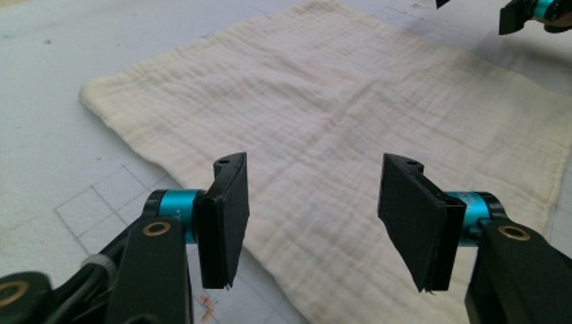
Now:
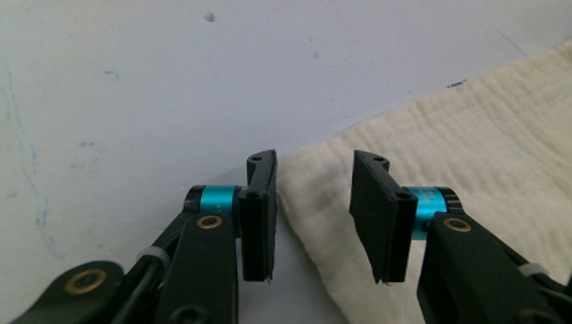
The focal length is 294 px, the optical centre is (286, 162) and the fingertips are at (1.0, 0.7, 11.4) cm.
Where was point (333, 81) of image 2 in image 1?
[128, 53]
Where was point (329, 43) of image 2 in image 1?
[128, 37]
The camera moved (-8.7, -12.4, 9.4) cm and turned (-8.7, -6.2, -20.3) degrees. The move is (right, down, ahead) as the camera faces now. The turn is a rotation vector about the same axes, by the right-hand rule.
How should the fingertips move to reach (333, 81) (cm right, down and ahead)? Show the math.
Same point in image 1: (128, 53)
Lens distortion: small
Without the rotation = (128, 53) rotated by (8.7, 6.2, 20.3) degrees = (211, -40)
Parallax in x = 211 - 333 = -122 px
Pixels from centre = 211 - 286 = -75 px
Depth = (focal length * move right - pixels from centre * move ahead) / parallax = (294 * (-8.7) - (-75) * 9.4) / (-122) = (-2557.8 - (-705)) / (-122) = -1852.8 / (-122) = 15.2 cm
Right of the camera = (x - centre x) * depth / focal length = (333 - 286) * 15.2 / 294 = 2.4 cm
Down from the camera = (y - centre y) * depth / focal length = (81 - 162) * 15.2 / 294 = -4.2 cm
Offset = (right, down, depth) - fingertips = (2.4, -4.2, 15.2) - (1.0, 0.7, 11.4) = (1.4, -4.9, 3.8) cm
Between the fingers? no
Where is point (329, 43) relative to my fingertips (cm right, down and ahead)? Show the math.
Same point in image 1: (128, 37)
Lens distortion: small
Without the rotation = (128, 37) rotated by (8.7, 6.2, 20.3) degrees = (216, -58)
Parallax in x = 216 - 329 = -113 px
Pixels from centre = 216 - 286 = -70 px
Depth = (focal length * move right - pixels from centre * move ahead) / parallax = (294 * (-8.7) - (-70) * 9.4) / (-113) = (-2557.8 - (-658)) / (-113) = -1899.8 / (-113) = 16.8 cm
Right of the camera = (x - centre x) * depth / focal length = (329 - 286) * 16.8 / 294 = 2.5 cm
Down from the camera = (y - centre y) * depth / focal length = (43 - 162) * 16.8 / 294 = -6.8 cm
Offset = (right, down, depth) - fingertips = (2.5, -6.8, 16.8) - (1.0, 0.7, 11.4) = (1.5, -7.5, 5.4) cm
Between the fingers? no
